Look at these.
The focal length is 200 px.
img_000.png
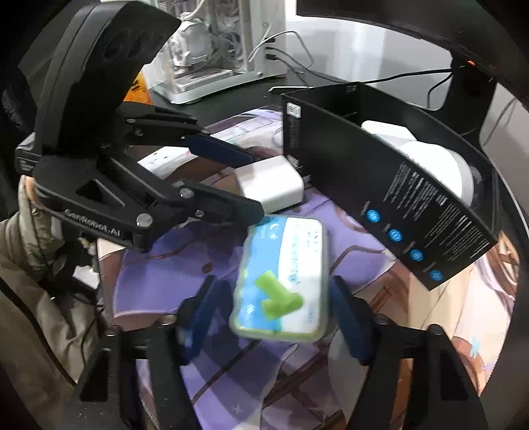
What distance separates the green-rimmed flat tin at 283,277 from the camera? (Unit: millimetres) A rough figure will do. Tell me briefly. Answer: The camera is 110mm from the green-rimmed flat tin at 283,277.
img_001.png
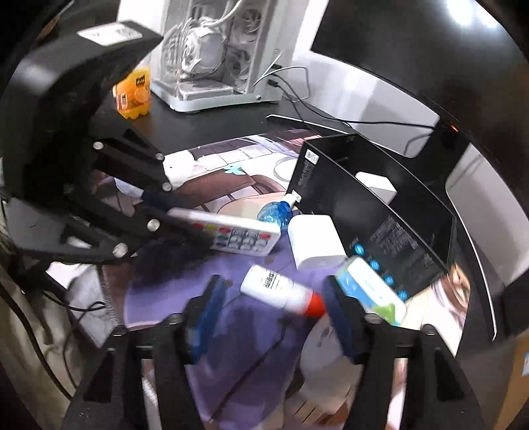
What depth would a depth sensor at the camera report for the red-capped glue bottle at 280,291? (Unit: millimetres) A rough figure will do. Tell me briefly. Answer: I'd estimate 138mm.
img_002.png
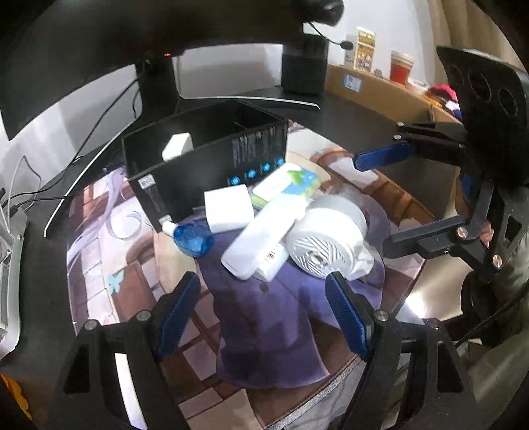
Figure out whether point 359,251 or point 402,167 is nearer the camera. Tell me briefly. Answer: Point 359,251 is closer to the camera.
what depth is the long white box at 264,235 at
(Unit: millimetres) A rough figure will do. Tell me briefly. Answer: Depth: 162mm.
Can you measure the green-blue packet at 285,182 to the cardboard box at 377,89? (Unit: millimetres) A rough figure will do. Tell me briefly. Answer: Roughly 507mm in a straight line.
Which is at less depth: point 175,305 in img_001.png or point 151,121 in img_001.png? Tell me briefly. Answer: Closer: point 175,305 in img_001.png
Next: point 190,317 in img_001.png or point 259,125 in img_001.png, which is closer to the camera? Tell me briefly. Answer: I'd say point 190,317 in img_001.png.
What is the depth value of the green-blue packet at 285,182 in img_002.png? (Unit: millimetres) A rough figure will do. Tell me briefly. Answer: It's roughly 217mm from the lens.
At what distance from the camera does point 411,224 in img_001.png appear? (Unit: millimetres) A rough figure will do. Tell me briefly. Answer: It's 225mm away.
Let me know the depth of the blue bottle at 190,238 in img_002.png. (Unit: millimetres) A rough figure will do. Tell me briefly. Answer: Maybe 175mm.
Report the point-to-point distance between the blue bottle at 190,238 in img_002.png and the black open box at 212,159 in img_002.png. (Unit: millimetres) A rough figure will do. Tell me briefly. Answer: Roughly 77mm.
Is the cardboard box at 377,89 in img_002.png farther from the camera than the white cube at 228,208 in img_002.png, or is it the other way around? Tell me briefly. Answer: The cardboard box is the farther one.
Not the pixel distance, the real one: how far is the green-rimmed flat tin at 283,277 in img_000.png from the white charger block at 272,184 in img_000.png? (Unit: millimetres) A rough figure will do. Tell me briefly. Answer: ~67mm
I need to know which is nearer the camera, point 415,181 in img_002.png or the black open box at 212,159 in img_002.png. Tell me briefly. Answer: Should be the black open box at 212,159 in img_002.png.
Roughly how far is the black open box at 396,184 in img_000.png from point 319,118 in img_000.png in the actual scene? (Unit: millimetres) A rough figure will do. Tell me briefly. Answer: They're about 66mm apart.
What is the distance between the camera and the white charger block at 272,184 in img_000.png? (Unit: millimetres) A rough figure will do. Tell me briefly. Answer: 141mm.
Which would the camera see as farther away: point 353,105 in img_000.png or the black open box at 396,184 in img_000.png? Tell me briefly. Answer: Point 353,105 in img_000.png is further.
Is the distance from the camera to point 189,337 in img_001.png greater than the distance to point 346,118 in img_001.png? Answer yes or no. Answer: no
